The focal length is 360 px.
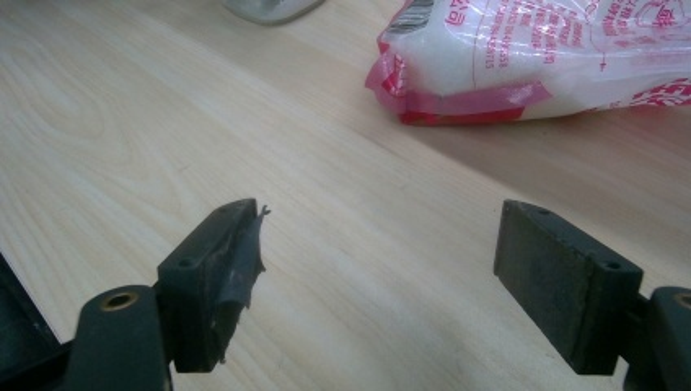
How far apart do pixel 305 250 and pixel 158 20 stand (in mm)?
221

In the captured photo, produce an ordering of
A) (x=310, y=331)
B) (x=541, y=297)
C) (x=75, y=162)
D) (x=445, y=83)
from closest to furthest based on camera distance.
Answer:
1. (x=541, y=297)
2. (x=310, y=331)
3. (x=445, y=83)
4. (x=75, y=162)

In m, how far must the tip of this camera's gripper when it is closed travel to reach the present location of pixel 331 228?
0.048

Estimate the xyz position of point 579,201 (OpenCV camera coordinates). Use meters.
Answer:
(0.106, 0.003, 0.158)

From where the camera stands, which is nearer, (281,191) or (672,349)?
(672,349)

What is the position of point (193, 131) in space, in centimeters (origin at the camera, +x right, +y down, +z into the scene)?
(-8.3, -3.5, 19.4)

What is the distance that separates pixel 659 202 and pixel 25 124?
0.331m

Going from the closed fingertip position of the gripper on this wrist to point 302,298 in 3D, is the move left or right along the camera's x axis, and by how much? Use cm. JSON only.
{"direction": "left", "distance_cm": 2.6}

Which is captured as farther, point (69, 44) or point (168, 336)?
point (69, 44)

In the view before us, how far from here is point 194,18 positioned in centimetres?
25.7

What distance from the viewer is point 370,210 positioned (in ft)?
0.528

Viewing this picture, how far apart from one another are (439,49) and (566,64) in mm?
49

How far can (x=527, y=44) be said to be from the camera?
13.8 cm

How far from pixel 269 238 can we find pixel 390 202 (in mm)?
56

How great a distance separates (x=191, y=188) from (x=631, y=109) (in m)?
0.231

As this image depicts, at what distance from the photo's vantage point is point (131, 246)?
0.157 m

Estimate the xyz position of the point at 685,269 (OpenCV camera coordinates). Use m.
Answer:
(0.134, 0.029, 0.139)

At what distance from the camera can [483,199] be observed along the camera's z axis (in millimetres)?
161

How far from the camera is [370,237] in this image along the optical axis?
0.154m

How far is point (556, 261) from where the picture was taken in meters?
0.075

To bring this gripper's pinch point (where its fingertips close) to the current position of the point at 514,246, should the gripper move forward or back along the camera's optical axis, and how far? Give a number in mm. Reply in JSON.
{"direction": "back", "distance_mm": 21}

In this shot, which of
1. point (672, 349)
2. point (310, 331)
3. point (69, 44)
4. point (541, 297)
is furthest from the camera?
point (69, 44)

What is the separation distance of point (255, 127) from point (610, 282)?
0.170 meters

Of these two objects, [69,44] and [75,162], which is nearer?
[75,162]

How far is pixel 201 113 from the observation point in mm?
202

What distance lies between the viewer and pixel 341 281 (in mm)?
144

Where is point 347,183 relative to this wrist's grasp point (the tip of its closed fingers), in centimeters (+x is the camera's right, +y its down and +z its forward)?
(-0.7, -1.2, 5.8)
